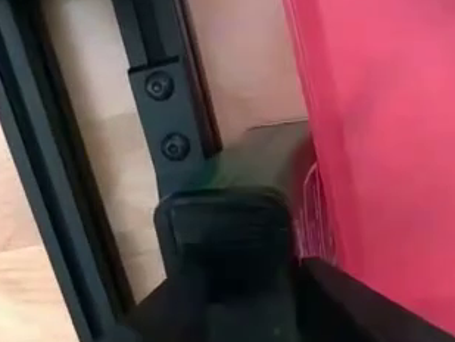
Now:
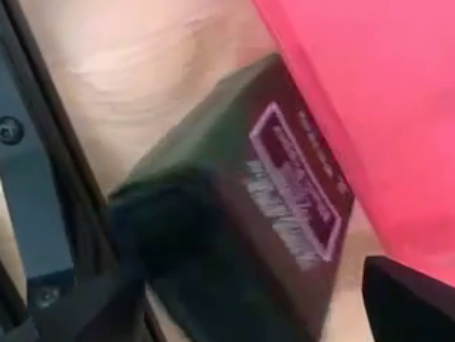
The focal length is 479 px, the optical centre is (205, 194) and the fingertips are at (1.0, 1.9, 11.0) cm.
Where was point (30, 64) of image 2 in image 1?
[200, 84]
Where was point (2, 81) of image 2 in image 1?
[178, 98]
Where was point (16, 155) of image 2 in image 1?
[179, 171]
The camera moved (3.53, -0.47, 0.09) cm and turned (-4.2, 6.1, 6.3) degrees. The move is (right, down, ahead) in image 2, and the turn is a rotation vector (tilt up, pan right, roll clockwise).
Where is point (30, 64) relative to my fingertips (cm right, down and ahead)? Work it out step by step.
In image 1: (200, 84)
Lens distortion: small
With the camera's turn undone = (200, 84) rotated by (4.2, -6.1, -6.3) degrees = (134, 49)
Parallax in x = 134 − 30 = 104 px
Pixels from centre = 134 − 205 = -71 px
Depth = (focal length × move right − pixels from centre × move ahead) / parallax = (479 × 3.53 − (-71) × 0.09) / 104 = (1690.87 − (-6.39)) / 104 = 1697.26 / 104 = 16.3 cm
Right of the camera = (x − centre x) × depth / focal length = (30 − 205) × 16.3 / 479 = -6.0 cm
Down from the camera = (y − centre y) × depth / focal length = (64 − 194) × 16.3 / 479 = -4.4 cm
From the fingertips = (right, down, depth) − fingertips = (-6.0, -4.4, 16.3) − (1.0, 1.9, 11.0) = (-7.0, -6.3, 5.3) cm
Between the fingers? no
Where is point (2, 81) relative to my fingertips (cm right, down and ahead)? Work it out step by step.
In image 1: (178, 98)
Lens distortion: small
With the camera's turn undone = (178, 98) rotated by (4.2, -6.1, -6.3) degrees = (113, 66)
Parallax in x = 113 − 2 = 111 px
Pixels from centre = 113 − 205 = -92 px
Depth = (focal length × move right − pixels from centre × move ahead) / parallax = (479 × 3.53 − (-92) × 0.09) / 111 = (1690.87 − (-8.28)) / 111 = 1699.15 / 111 = 15.3 cm
Right of the camera = (x − centre x) × depth / focal length = (2 − 205) × 15.3 / 479 = -6.5 cm
Down from the camera = (y − centre y) × depth / focal length = (81 − 194) × 15.3 / 479 = -3.6 cm
From the fingertips = (right, down, depth) − fingertips = (-6.5, -3.6, 15.3) − (1.0, 1.9, 11.0) = (-7.5, -5.5, 4.3) cm
Between the fingers? no
